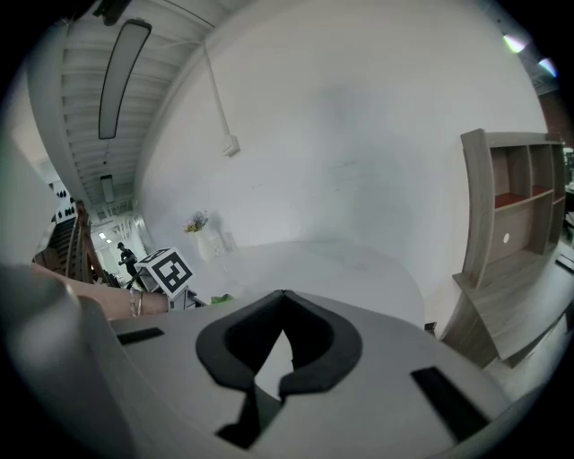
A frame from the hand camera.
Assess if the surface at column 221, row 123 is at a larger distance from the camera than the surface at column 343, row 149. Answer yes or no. yes
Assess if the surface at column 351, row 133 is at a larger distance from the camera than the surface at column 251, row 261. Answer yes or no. no
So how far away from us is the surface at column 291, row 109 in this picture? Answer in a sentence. It's roughly 48.1 cm from the lens.
